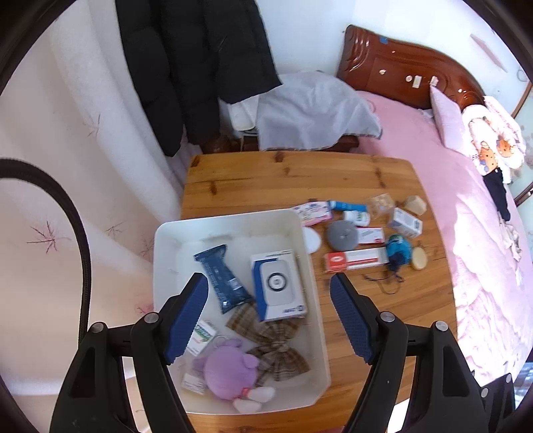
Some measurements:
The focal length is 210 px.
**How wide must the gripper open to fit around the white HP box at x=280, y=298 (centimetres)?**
The width of the white HP box at x=280, y=298 is 7.5 centimetres.

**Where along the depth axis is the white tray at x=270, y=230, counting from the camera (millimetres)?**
The white tray at x=270, y=230 sits 401 millimetres from the camera.

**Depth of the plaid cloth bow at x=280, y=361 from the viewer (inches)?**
Along the camera's viewing axis, the plaid cloth bow at x=280, y=361 is 11.5 inches out.

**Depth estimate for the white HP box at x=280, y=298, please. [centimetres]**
Looking through the camera, the white HP box at x=280, y=298 is about 31.0 centimetres away.

